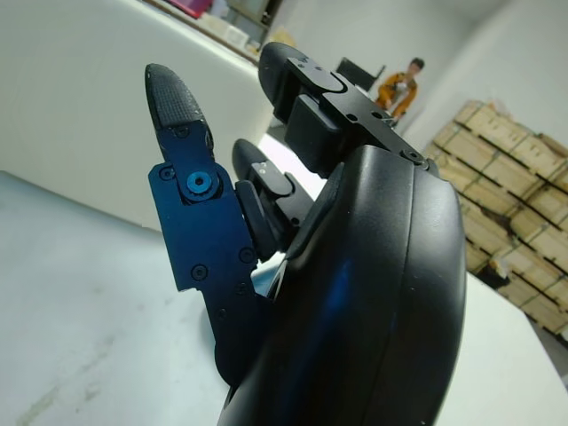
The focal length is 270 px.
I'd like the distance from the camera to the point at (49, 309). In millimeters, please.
Estimated at 172 millimeters.
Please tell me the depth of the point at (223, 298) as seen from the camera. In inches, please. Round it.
It's roughly 3 inches from the lens.
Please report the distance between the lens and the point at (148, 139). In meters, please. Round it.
Roughly 0.21 meters.
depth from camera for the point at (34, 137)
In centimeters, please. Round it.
About 21 centimeters from the camera.
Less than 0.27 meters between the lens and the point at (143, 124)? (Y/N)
Y
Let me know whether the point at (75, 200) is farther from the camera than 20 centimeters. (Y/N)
Y
